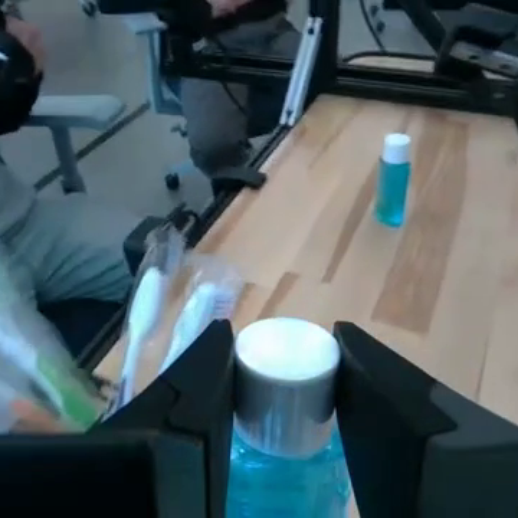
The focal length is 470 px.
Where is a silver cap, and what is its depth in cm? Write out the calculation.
Location: (288, 353)
Endpoints: (285, 456), (288, 318)
Size in the image = √((288 - 285)² + (456 - 318)²) = 138 px
True size ≈ 2.7 cm
Depth = focal length × true size / size in the image = 470 × 2.7 / 138 = 9.2 cm
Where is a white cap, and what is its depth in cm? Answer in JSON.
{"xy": [397, 143], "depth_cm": 42.2}
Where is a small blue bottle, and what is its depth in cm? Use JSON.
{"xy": [393, 174], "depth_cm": 43.8}
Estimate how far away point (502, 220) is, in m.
0.47
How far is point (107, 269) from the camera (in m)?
0.82
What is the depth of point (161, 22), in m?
0.78
